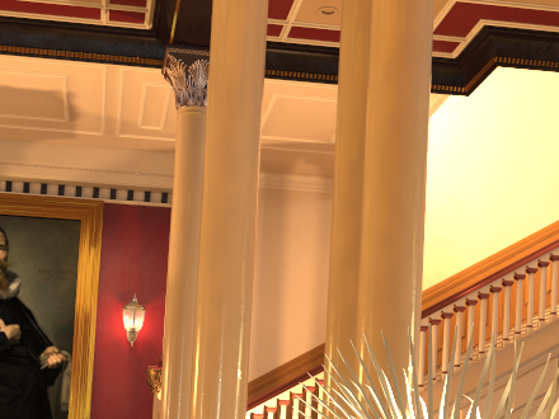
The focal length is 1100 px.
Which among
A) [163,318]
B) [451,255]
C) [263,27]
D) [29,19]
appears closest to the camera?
[263,27]

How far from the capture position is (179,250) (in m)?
9.95

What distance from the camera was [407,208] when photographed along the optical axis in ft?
20.0

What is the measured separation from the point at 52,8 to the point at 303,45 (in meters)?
2.34

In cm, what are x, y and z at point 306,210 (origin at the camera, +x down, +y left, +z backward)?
(3, -38, -1563)

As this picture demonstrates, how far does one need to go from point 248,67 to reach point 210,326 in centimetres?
161

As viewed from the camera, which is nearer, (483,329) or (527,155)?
(483,329)

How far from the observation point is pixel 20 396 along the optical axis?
14124 millimetres

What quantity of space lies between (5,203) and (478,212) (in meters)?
6.57

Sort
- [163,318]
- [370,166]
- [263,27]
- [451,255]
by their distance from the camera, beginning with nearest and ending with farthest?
[370,166], [263,27], [163,318], [451,255]

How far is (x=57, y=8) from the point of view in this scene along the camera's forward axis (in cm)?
1031

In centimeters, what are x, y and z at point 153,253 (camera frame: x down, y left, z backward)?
(59, 168, -1488)

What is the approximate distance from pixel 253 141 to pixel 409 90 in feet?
3.73

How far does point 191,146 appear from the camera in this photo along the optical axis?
10.2 metres

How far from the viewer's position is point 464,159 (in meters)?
16.2

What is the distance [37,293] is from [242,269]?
832cm

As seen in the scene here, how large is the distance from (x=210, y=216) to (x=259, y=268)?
8.55 metres

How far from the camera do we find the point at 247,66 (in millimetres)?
7019

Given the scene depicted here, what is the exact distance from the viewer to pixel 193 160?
10.1 m

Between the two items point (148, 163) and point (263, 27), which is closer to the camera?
point (263, 27)

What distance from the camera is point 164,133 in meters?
14.1

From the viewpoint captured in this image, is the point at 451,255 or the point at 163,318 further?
the point at 451,255

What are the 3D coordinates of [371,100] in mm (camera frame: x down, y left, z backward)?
(-583, -501, -6328)
